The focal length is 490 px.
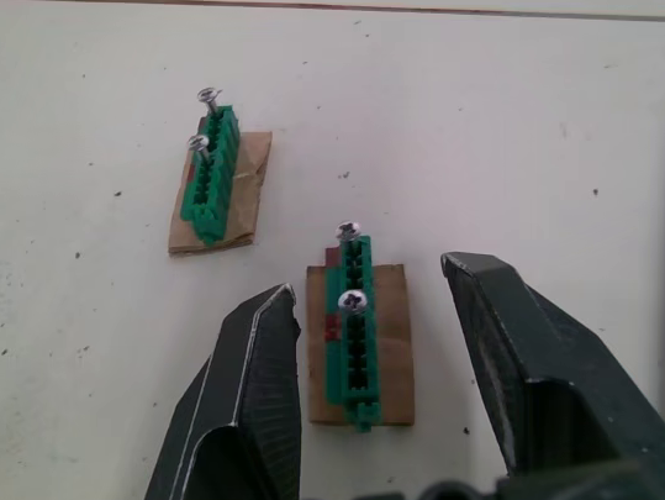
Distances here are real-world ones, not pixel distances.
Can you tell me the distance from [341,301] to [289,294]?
0.037ft

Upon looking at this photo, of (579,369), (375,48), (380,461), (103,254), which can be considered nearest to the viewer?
(579,369)

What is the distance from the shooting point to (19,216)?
5.21 inches

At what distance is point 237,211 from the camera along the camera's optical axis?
13.3cm

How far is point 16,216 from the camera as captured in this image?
132mm

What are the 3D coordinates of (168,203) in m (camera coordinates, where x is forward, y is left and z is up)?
(0.135, 0.046, 0.013)

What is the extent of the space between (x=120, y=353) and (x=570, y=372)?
9.8 centimetres

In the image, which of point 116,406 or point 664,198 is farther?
point 664,198

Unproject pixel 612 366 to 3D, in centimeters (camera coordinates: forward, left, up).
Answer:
(6.2, -3.6, -1.5)

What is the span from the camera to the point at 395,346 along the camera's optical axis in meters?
0.108

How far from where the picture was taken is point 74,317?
0.389ft

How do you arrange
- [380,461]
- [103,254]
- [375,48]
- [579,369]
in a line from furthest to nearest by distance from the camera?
[375,48], [103,254], [380,461], [579,369]

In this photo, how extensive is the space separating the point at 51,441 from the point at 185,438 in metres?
0.062

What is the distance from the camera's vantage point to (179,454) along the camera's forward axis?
60mm

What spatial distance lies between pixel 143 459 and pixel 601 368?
0.299 ft

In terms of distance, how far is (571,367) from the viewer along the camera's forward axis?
0.203 feet

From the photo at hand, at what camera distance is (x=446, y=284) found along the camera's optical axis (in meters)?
0.122

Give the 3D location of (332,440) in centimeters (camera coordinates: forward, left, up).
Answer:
(10.3, 0.0, -4.1)

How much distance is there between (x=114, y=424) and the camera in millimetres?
106

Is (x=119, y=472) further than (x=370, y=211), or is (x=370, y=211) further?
(x=370, y=211)

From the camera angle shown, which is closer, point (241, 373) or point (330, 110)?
point (241, 373)

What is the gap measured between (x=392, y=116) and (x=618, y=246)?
0.075m

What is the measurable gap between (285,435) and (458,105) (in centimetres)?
12.3
